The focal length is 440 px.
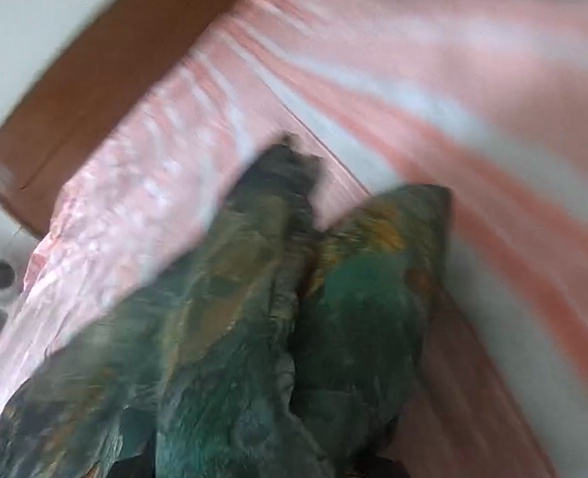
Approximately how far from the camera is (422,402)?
173 mm

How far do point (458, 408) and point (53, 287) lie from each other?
42.03 inches

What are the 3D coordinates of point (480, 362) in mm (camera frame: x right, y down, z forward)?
(81, 50, 171)

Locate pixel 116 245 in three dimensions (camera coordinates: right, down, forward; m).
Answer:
(-0.339, 0.005, 0.797)

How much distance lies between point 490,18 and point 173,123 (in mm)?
1081

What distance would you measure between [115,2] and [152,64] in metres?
0.338

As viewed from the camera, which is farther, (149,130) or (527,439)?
(149,130)

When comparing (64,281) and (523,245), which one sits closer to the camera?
(523,245)

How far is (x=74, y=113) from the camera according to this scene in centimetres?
168.4

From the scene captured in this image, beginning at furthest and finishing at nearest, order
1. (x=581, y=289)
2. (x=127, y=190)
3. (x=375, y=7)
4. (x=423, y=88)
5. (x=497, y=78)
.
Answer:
(x=127, y=190) → (x=375, y=7) → (x=423, y=88) → (x=497, y=78) → (x=581, y=289)

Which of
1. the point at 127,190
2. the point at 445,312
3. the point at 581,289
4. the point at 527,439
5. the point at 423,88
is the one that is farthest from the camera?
the point at 127,190

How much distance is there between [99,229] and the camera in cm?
107.2

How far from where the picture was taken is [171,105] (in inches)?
54.90

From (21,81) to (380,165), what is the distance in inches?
80.65

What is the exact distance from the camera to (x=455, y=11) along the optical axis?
0.542 metres

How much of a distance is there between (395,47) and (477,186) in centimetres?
40.8

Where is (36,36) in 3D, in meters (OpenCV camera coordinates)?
(-1.143, -0.999, 1.627)

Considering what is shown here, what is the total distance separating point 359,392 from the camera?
0.099 meters

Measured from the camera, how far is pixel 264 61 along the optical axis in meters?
1.240

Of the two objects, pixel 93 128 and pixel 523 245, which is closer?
pixel 523 245

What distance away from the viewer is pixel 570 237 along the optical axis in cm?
19.0

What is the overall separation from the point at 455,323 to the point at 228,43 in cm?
147.8

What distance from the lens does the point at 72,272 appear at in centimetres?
92.6
